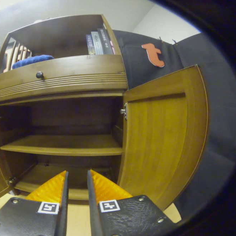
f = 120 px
Q: I need the actual distance from the wooden shoe cabinet located at 61,74 to the dark knob located at 40,75, not the on-screen one. Measure in millimetres.
A: Roughly 68mm
Q: I need the actual distance from the blue cloth located at 32,61 to point 97,167, not the on-screen one. Measure in millimetres.
A: Roughly 758mm
Q: I need the actual distance from point 122,67 to point 0,108, not the on-screen one. Measure in millimetres.
A: Roughly 524mm
